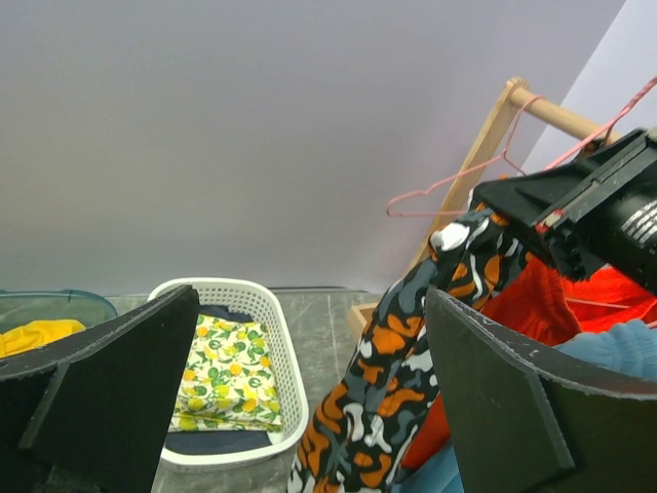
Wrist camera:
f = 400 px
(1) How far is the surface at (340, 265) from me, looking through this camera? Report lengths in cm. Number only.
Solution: 97.8
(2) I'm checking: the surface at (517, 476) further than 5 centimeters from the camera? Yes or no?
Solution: yes
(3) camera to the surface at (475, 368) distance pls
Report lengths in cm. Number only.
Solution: 9.8
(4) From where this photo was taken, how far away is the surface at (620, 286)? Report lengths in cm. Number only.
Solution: 57.1
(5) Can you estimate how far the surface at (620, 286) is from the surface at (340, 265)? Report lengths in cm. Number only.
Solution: 56.3
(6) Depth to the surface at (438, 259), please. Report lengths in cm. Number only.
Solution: 31.0
